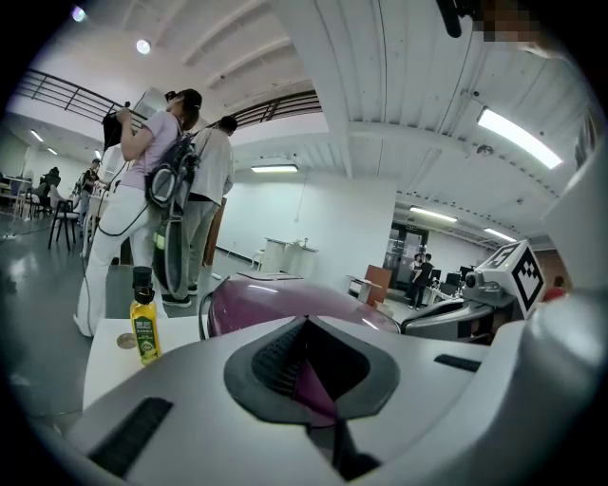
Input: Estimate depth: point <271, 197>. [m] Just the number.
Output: 3.45
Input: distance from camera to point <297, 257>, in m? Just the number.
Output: 3.05
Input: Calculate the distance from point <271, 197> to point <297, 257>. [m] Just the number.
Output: 1.66
